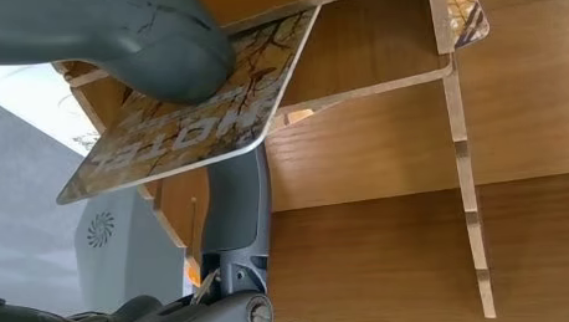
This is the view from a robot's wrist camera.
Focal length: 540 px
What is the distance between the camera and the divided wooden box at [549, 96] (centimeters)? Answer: 19.4
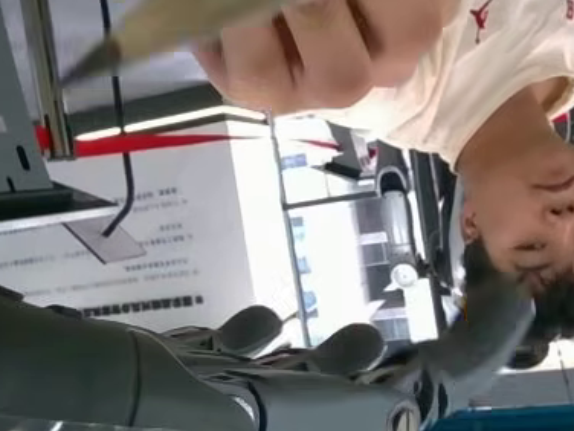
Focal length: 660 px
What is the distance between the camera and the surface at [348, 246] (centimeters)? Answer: 613.1
